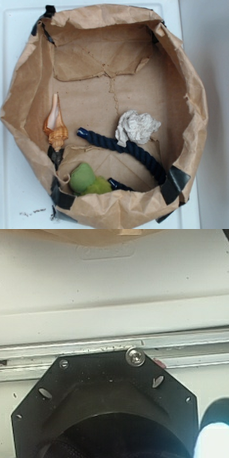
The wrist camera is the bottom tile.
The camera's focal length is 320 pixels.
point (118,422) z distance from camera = 0.216 m
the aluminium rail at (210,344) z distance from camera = 0.301 m
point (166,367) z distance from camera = 0.299 m
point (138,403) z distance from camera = 0.242 m
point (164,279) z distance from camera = 0.289 m
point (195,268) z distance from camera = 0.291 m
